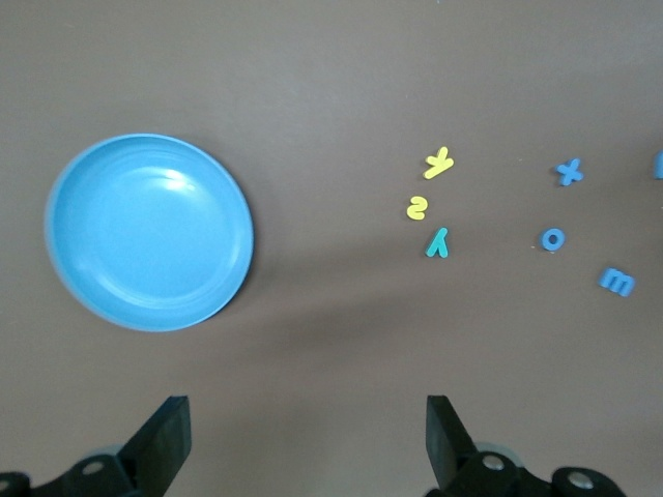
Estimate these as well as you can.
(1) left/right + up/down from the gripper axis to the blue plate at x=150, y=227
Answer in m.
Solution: left by 0.179m, then up by 0.067m
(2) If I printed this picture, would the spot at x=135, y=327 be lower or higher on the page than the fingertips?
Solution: higher
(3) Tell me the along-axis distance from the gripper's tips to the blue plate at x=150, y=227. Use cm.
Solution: approx. 25.3cm
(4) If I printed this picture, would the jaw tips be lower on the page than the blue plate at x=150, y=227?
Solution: yes
